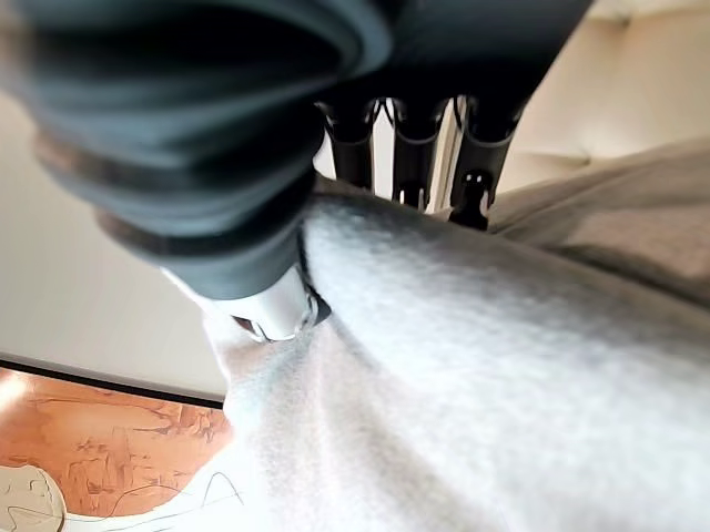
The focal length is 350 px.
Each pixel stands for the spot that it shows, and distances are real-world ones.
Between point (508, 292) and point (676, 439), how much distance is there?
0.126 ft

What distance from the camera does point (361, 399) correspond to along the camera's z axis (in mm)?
98

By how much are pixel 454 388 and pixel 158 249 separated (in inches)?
2.72

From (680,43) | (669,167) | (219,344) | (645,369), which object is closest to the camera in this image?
(645,369)

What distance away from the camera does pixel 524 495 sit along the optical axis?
0.08 meters

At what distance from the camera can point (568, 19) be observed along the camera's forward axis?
0.06 m

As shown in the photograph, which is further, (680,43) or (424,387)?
(680,43)

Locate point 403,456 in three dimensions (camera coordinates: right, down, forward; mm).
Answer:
(17, 46, 93)

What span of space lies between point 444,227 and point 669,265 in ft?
0.14

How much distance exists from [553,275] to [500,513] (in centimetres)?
5.6

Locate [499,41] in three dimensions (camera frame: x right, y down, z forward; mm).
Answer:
(27, -41, 60)

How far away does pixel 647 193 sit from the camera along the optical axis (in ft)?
0.27

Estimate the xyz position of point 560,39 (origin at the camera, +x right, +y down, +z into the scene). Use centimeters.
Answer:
(4.0, -4.4, 6.4)

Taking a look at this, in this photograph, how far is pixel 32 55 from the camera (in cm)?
3.6

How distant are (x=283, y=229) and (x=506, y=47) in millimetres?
51

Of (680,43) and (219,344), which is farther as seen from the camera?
(680,43)

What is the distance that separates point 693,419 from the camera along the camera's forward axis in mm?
61

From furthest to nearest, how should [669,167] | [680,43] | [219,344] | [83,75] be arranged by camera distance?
[680,43], [219,344], [669,167], [83,75]

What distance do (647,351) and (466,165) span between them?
66 mm

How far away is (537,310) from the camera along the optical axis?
71 millimetres

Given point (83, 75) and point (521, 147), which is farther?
point (521, 147)

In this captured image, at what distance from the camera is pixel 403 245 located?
77mm

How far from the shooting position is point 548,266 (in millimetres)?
74
